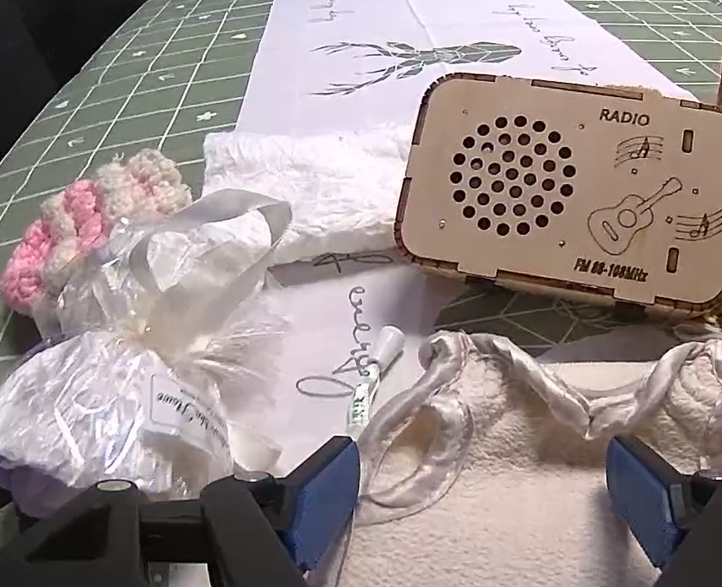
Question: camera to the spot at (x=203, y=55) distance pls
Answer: 51.2 centimetres

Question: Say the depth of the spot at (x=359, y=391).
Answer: 20.7 centimetres

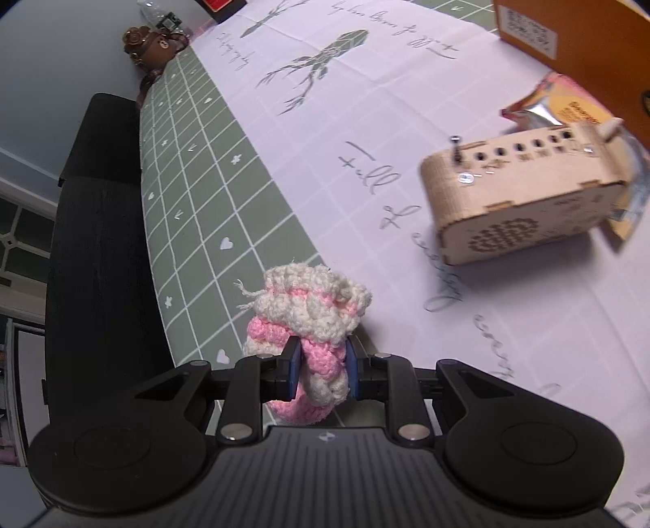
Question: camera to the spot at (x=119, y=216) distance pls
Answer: 36.6 centimetres

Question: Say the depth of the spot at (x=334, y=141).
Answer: 26.1 centimetres

